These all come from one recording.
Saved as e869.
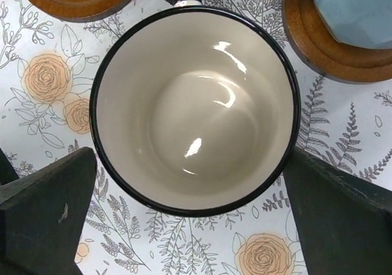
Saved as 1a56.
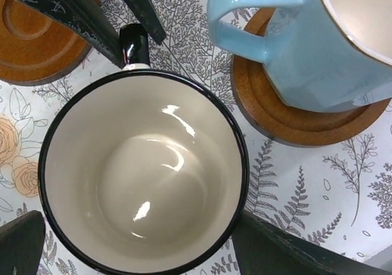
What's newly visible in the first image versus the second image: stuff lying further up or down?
Down.
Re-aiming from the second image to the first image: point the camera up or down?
Down.
